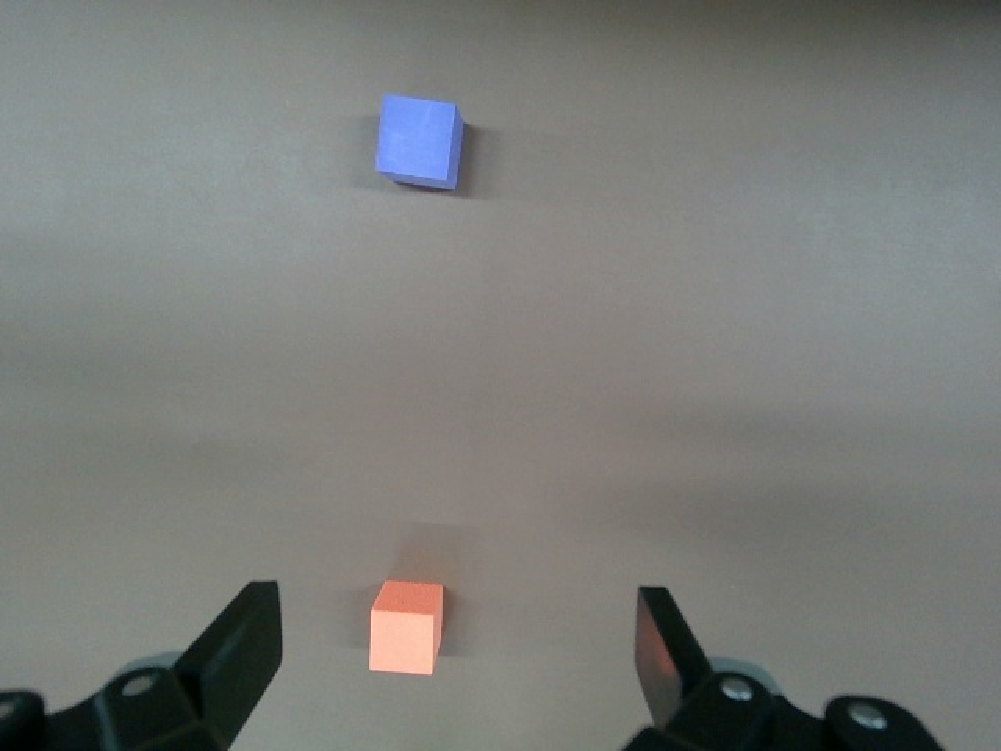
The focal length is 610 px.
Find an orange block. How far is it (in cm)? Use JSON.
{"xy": [409, 625], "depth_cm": 57.0}
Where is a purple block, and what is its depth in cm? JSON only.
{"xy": [418, 141], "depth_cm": 48.9}
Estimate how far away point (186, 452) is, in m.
0.605
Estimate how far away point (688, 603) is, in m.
0.617
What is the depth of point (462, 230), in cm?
55.8
